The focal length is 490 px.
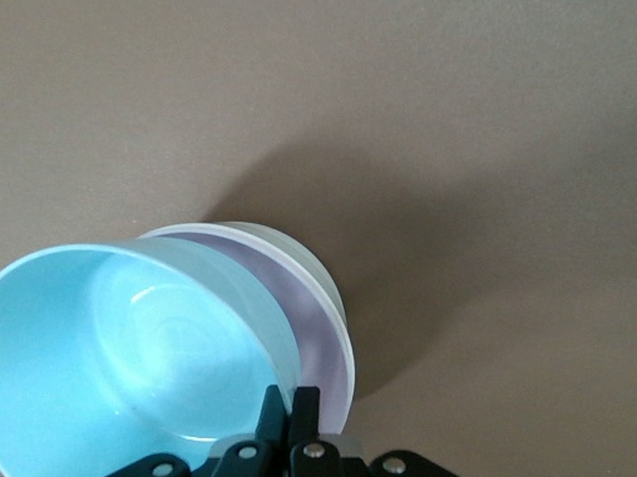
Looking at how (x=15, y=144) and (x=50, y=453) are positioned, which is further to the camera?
(x=15, y=144)

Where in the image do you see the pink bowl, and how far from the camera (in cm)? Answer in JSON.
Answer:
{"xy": [316, 342], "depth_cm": 20.4}

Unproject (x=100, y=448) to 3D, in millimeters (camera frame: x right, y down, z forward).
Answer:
(-81, 79, 181)

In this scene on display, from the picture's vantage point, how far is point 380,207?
210 mm

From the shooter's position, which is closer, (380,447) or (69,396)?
(69,396)

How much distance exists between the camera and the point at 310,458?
114 mm

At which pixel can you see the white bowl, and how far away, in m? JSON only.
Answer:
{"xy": [304, 263], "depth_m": 0.201}

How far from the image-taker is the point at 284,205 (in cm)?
21.7

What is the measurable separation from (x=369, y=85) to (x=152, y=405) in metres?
0.156

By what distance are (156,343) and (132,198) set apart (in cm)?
7.7

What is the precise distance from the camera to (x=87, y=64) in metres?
0.217

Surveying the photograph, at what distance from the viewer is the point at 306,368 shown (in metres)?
0.206

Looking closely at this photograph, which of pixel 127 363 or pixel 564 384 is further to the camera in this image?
pixel 564 384

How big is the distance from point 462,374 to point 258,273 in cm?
10.4

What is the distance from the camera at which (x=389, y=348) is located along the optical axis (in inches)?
8.77

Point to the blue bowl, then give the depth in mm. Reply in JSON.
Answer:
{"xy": [123, 366], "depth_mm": 190}

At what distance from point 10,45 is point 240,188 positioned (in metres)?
0.125

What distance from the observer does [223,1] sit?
202 mm

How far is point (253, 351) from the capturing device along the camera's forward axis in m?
0.183

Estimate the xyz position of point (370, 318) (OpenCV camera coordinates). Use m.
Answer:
(0.024, 0.036, 0.221)
